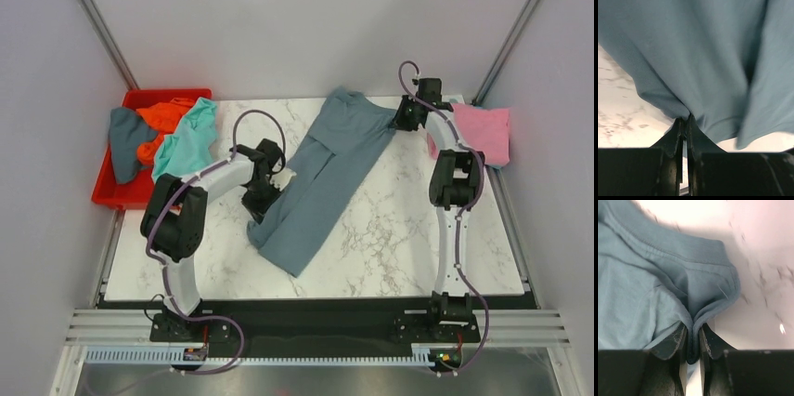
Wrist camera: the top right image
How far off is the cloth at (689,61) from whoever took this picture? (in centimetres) The camera is 13.0 centimetres from the cloth at (689,61).
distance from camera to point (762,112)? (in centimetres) Depth: 18.5 centimetres.
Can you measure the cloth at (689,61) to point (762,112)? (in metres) That's roughly 0.108 metres.
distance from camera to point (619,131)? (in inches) Depth: 7.3 inches.
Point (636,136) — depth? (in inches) 7.7 inches.
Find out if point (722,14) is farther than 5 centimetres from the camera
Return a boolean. True
